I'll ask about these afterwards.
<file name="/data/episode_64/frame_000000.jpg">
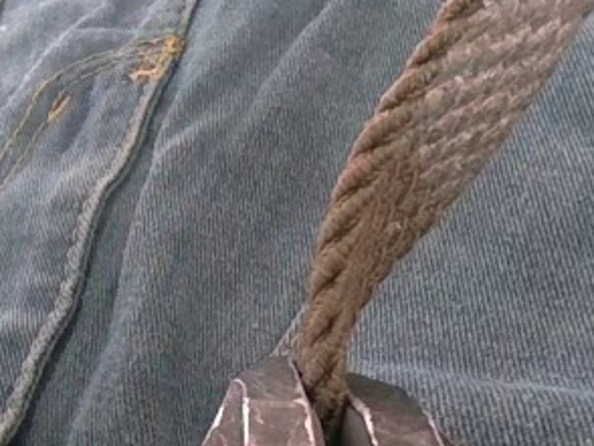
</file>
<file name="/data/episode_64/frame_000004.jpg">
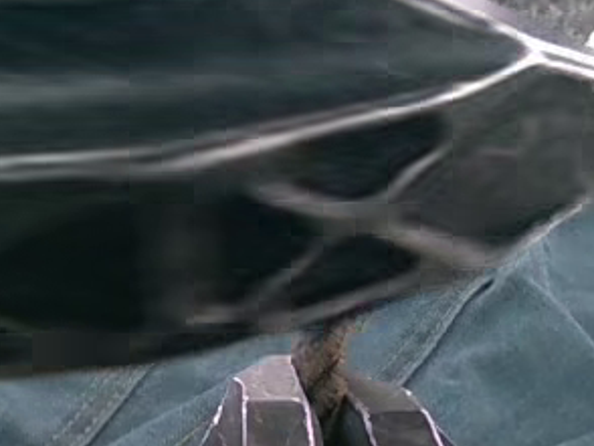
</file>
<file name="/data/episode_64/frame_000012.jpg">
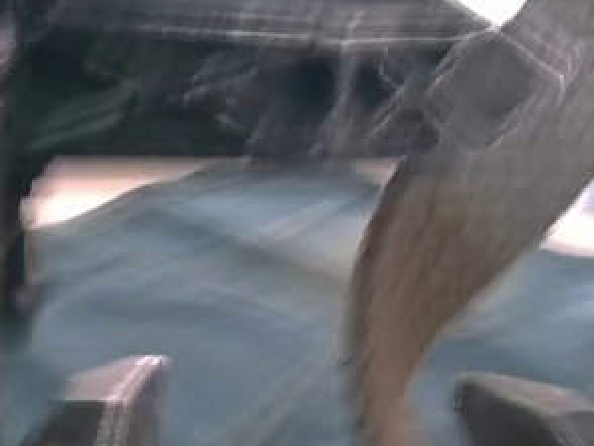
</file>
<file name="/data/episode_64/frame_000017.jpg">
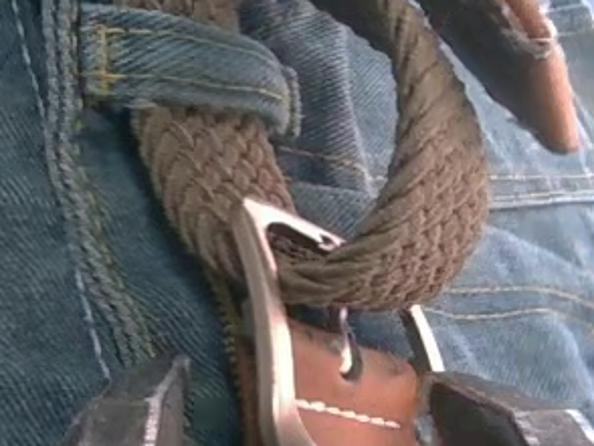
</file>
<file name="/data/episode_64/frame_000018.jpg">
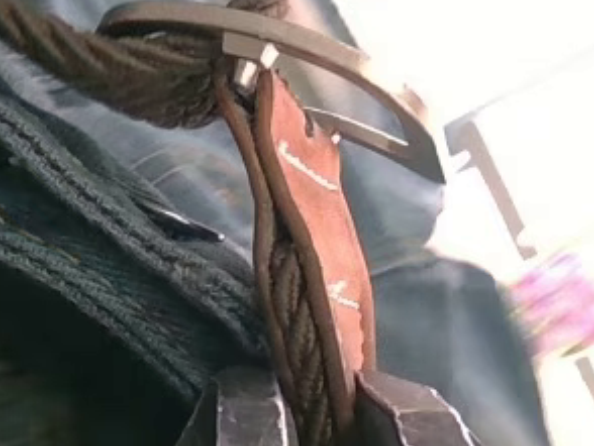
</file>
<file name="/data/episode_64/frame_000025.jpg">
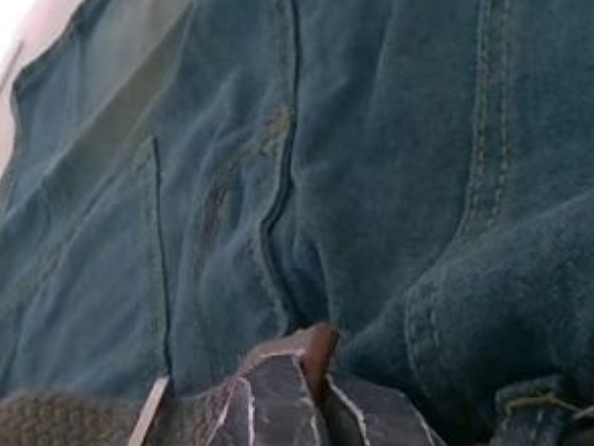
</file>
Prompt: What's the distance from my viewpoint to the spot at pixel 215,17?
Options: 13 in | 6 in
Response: 13 in

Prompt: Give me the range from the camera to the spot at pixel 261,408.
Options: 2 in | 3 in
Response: 3 in

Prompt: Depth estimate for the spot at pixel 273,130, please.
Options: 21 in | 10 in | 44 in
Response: 10 in

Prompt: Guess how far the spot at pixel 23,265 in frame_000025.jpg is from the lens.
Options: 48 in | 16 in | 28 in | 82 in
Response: 16 in

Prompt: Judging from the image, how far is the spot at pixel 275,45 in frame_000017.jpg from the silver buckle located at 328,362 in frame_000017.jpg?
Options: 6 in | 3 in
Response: 3 in

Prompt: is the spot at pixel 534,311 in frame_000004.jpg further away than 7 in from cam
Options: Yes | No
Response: Yes

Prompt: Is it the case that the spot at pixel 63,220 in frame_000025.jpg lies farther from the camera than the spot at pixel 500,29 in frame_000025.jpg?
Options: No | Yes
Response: Yes

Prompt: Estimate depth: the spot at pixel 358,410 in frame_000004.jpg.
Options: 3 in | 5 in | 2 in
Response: 3 in

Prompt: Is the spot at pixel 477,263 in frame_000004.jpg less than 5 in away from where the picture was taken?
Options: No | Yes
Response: Yes

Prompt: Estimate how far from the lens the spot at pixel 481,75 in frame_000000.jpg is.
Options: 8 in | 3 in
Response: 3 in

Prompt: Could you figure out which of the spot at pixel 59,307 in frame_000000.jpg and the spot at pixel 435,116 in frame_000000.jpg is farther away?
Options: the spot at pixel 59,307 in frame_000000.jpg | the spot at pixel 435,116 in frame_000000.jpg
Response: the spot at pixel 59,307 in frame_000000.jpg

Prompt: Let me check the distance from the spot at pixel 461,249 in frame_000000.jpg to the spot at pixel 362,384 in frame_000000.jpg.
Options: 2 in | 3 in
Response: 3 in

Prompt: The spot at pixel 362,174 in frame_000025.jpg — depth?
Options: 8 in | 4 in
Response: 8 in

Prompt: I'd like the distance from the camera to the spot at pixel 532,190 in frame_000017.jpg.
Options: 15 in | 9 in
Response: 9 in

